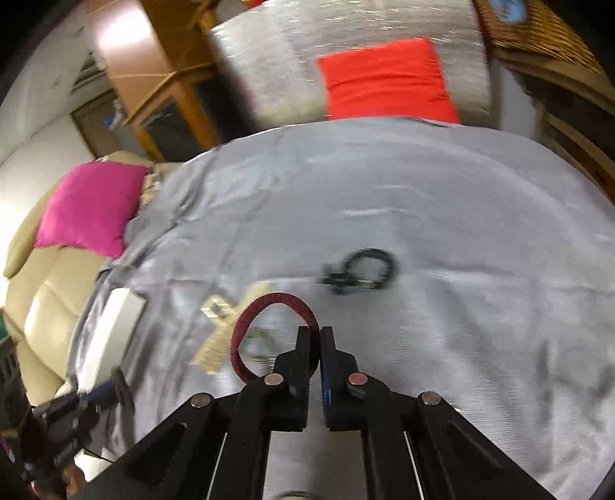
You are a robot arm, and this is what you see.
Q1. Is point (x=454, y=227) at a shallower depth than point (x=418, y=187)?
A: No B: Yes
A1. B

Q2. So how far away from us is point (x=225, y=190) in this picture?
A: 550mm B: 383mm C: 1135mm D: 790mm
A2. A

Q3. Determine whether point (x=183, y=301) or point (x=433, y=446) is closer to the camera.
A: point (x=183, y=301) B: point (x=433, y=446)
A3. B

